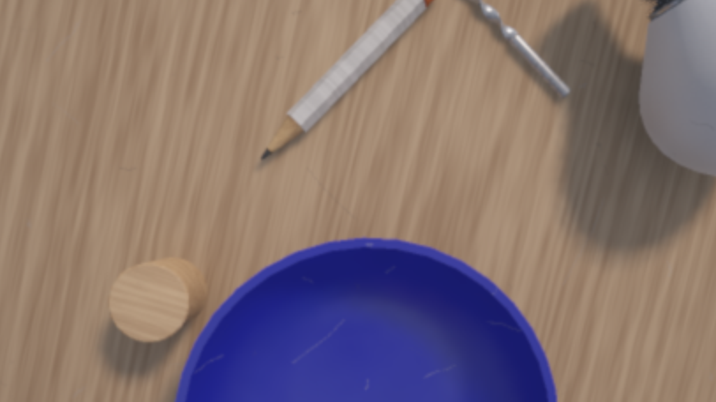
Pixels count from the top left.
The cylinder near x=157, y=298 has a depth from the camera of 164 mm.
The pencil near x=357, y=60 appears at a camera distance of 189 mm.
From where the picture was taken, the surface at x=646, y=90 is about 180 mm away.
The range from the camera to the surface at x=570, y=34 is 204 mm.
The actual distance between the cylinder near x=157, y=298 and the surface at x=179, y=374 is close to 43 mm.
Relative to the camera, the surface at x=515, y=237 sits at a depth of 200 mm.
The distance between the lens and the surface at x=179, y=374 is 189 mm.
